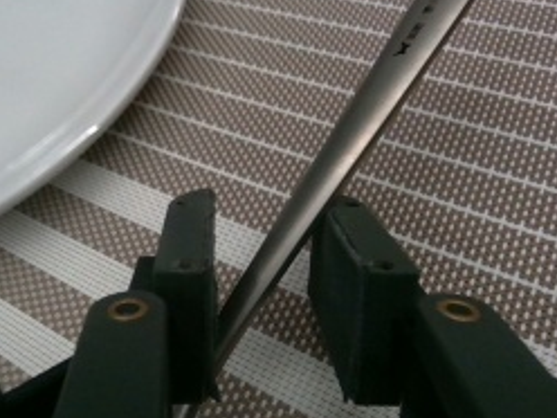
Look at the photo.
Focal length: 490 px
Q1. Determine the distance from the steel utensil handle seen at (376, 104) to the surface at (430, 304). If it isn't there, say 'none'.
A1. Roughly 3.3 cm in a straight line.

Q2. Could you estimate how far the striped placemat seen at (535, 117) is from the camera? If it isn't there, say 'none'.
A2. Approximately 13.3 cm.

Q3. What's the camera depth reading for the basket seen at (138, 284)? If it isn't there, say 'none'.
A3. none

